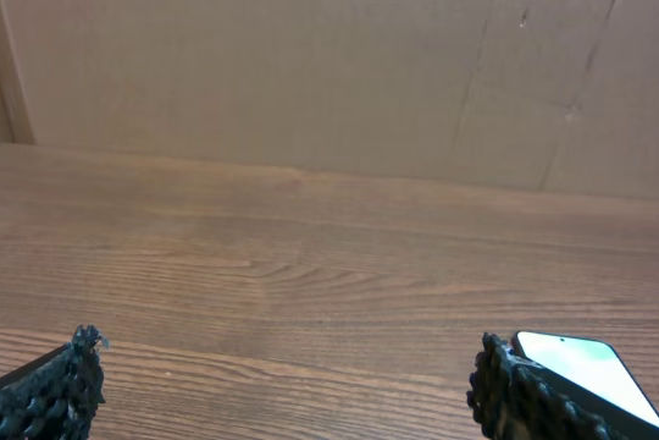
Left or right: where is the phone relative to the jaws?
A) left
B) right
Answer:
B) right
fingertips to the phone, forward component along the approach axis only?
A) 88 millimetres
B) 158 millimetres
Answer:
B) 158 millimetres
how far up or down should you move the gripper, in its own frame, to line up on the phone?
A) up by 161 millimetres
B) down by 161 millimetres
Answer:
B) down by 161 millimetres
